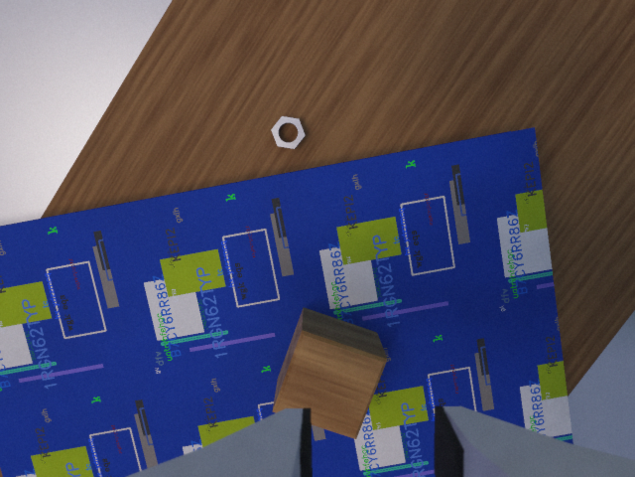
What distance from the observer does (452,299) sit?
0.716 feet

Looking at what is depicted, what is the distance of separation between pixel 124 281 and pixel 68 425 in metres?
0.068

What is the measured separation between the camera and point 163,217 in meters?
0.212

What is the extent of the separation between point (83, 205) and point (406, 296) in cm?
14.8

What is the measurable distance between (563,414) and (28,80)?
10.74 inches

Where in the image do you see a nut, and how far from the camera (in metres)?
[288,121], 0.226 metres

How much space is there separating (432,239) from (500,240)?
0.092 ft

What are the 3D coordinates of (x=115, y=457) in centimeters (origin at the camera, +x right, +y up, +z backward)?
(-8.7, -9.4, -22.6)

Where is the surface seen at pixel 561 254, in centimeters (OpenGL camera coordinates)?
(11.2, -0.8, -24.3)

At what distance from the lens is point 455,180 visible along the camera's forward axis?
0.211 meters

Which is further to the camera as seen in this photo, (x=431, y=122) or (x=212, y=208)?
(x=431, y=122)

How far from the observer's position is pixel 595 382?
253mm

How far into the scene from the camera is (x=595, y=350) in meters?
0.250

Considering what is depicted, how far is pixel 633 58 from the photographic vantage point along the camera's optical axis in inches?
9.09

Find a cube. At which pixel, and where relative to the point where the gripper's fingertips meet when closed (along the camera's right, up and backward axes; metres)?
[330, 372], offset (-0.007, -0.003, -0.072)

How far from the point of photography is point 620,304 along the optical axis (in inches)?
9.71

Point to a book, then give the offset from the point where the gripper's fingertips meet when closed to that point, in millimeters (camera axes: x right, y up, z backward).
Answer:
[230,288], offset (-48, 24, -101)

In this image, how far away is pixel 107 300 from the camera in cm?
21.7

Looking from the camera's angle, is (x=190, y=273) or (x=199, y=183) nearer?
(x=190, y=273)
